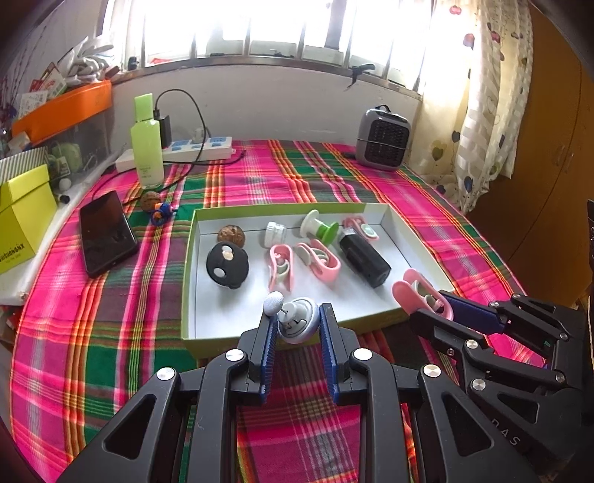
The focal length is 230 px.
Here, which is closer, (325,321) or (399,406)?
(399,406)

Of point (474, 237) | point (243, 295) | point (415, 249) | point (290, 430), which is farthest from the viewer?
point (474, 237)

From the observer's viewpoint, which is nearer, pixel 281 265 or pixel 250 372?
pixel 250 372

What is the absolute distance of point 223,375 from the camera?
0.07 m

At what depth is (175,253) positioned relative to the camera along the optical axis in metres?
0.22

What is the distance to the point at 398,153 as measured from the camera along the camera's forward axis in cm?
43.5

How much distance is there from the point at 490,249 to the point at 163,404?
1.602 feet

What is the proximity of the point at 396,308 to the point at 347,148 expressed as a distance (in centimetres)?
49.2

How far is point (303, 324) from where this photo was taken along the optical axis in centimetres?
10.7

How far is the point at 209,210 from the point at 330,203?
13.7cm

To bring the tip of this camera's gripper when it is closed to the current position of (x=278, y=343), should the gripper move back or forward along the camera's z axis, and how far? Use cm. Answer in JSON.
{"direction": "forward", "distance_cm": 2.4}

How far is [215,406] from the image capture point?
5.3cm

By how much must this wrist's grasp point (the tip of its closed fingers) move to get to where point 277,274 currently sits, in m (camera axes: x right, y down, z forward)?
(-0.017, -0.015, 0.073)

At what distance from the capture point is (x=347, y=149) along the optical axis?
54.0 centimetres

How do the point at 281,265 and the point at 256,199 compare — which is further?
the point at 256,199

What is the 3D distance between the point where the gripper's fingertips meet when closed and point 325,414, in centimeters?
8.5

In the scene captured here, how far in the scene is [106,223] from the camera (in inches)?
8.76

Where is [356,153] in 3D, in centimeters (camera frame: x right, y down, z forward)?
(13.2, -21.7, 45.7)

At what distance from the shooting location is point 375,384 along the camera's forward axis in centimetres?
6.2

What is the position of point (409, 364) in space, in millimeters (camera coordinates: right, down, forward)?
(99, 98, 167)

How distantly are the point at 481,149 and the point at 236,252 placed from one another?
0.69 meters

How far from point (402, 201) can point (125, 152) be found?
587 mm

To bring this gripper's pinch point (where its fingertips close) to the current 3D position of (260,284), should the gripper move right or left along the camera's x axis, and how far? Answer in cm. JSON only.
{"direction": "left", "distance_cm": 3.3}

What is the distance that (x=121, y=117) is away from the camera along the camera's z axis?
0.40 meters

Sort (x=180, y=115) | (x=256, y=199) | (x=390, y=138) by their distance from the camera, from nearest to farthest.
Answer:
(x=256, y=199), (x=390, y=138), (x=180, y=115)

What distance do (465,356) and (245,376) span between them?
0.340ft

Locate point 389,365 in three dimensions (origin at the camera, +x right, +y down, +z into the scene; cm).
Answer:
(3.4, 4.1, 7.1)
